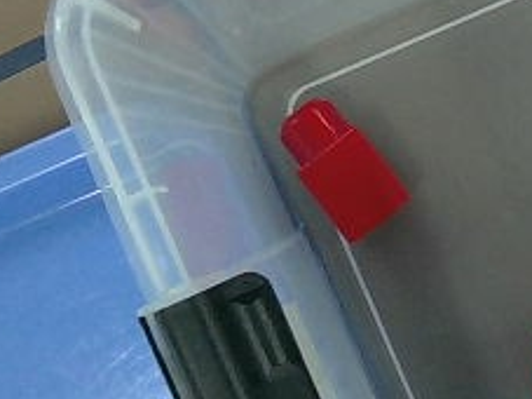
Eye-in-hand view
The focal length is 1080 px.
1. Let's figure out how wide the red block located at x=348, y=177 is. Report lengths in cm.
3.0 centimeters
2. How far off is the red block located at x=348, y=177 from whoever took this picture in cm?
43.6 centimeters
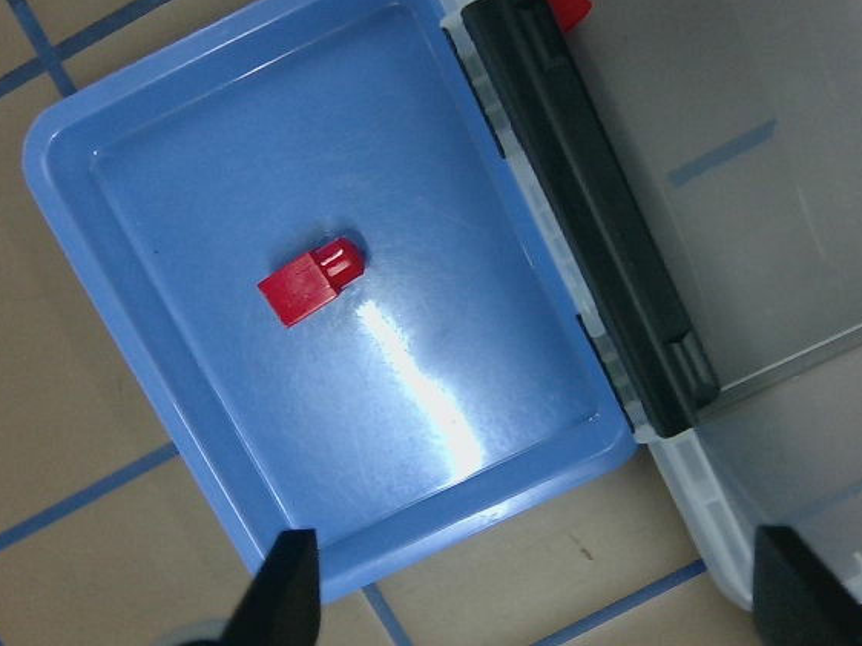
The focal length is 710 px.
3. How far off is the red block located at x=315, y=278 from whoever took this picture in cm?
41.0 centimeters
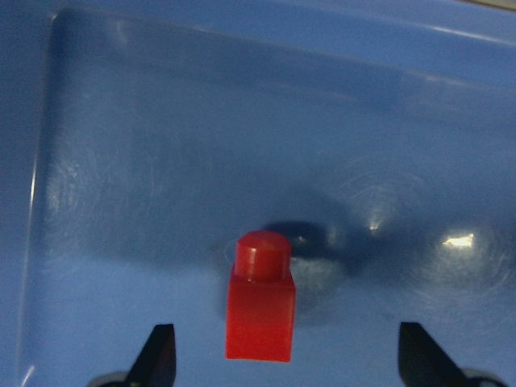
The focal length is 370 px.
4. How far off is the red block from whoever took this picture in cm?
16.7 centimeters
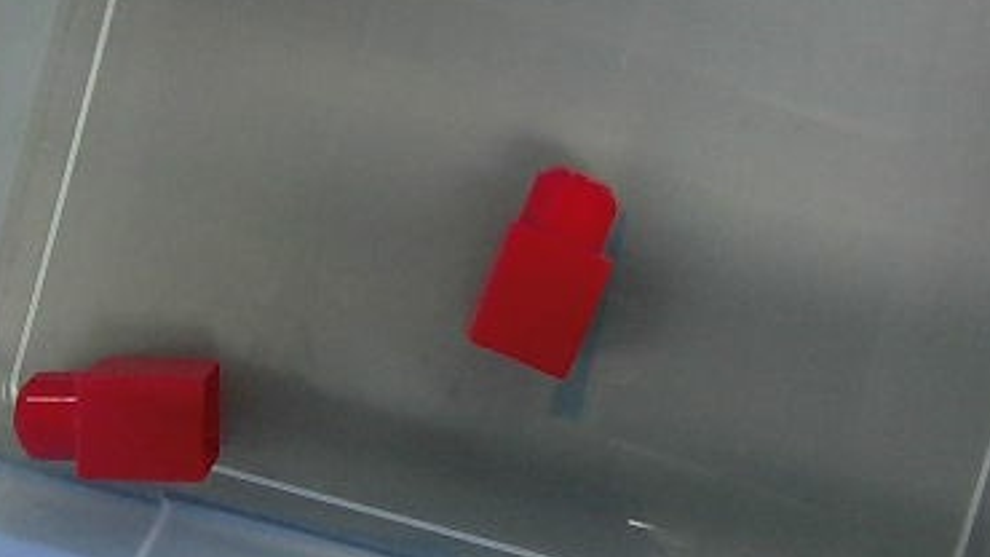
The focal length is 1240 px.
5. How far off is the red block located at x=132, y=419 from whoever took this picture in cm?
35.4 centimeters
